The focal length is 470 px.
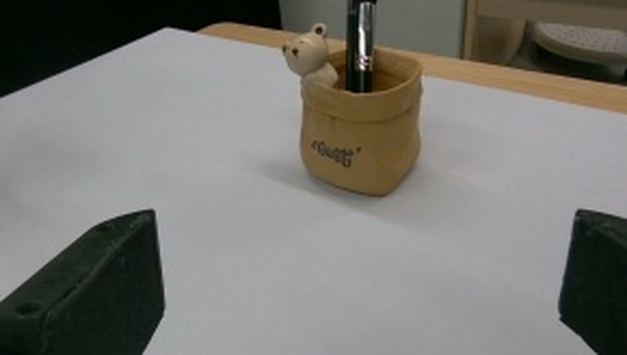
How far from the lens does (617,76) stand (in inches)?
66.41

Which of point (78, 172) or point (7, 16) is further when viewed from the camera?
point (7, 16)

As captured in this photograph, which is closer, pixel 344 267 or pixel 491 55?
pixel 344 267

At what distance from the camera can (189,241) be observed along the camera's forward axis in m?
0.30

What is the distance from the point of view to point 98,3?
1.24 m

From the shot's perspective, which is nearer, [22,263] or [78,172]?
[22,263]

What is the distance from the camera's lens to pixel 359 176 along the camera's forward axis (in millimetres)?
306

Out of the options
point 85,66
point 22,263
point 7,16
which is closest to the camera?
point 22,263

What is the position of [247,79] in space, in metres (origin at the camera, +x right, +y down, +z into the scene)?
(-0.070, -0.104, 0.507)

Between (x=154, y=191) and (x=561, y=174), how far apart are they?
0.29 meters

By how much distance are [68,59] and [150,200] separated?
3.428 feet

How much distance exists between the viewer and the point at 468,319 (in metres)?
0.23

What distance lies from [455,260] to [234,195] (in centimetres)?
16.0

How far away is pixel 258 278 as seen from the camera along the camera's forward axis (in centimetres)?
27.0

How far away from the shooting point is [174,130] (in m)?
0.43

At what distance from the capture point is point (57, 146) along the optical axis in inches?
16.88

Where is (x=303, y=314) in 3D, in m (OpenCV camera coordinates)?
(-0.005, 0.072, 0.244)

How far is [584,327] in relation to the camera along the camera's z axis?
0.09 metres

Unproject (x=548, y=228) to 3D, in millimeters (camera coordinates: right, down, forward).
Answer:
(140, 30, 277)

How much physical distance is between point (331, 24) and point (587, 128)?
146.0 centimetres

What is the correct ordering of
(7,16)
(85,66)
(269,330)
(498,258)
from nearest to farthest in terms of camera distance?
(269,330)
(498,258)
(85,66)
(7,16)

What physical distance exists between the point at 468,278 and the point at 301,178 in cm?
14.2

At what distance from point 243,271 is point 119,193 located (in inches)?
5.46
